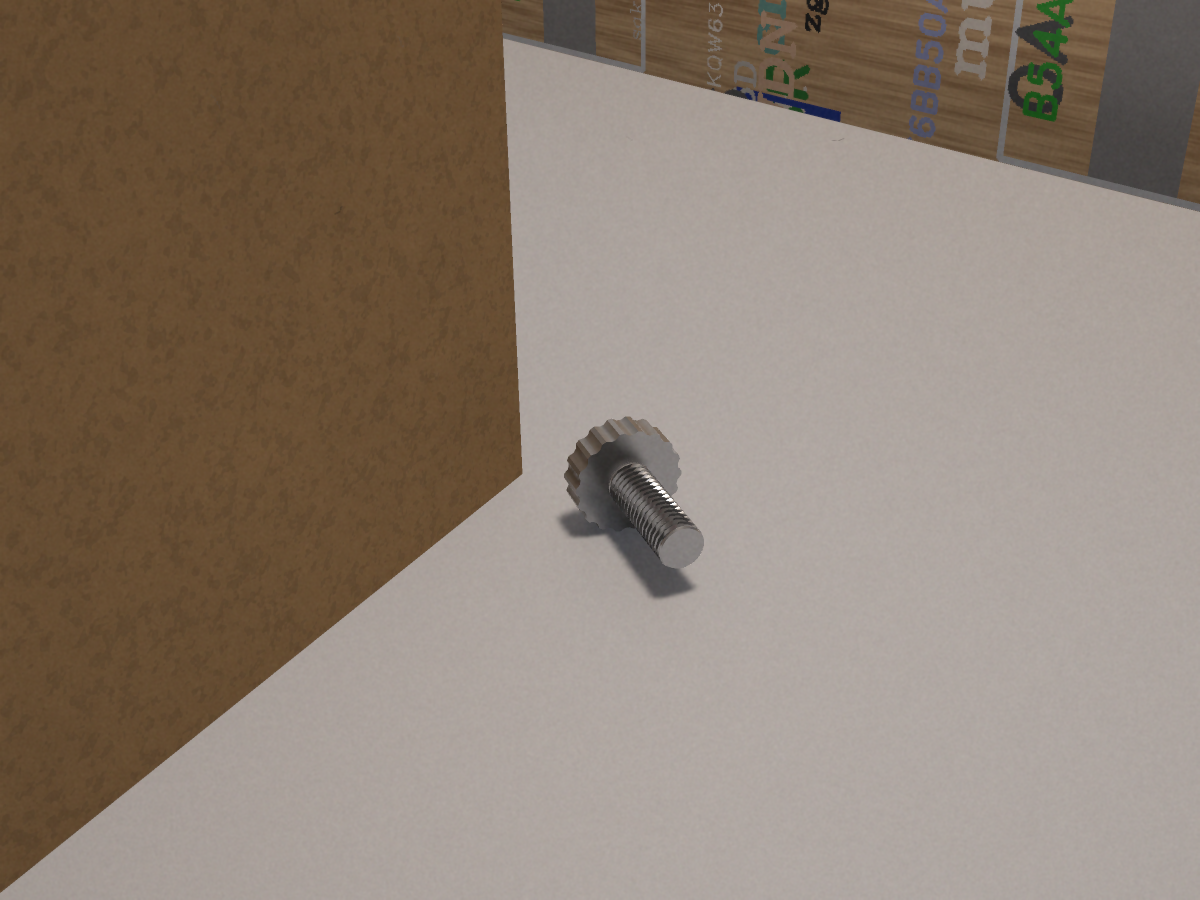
- Tell me the distance from the viewpoint to point (401, 292). Give it in metres.
- That's 0.280m.
- I'm trying to tell which is farther from the camera, point (65, 96) or point (485, 77).
- I think point (485, 77).
- Is the bolt at (633, 487) or is point (343, 21) the farther one from the camera?
- It would be the bolt at (633, 487).
- Measure the bolt at (633, 487) to point (343, 21), straight line. Give it in metres.
- I get 0.108m.
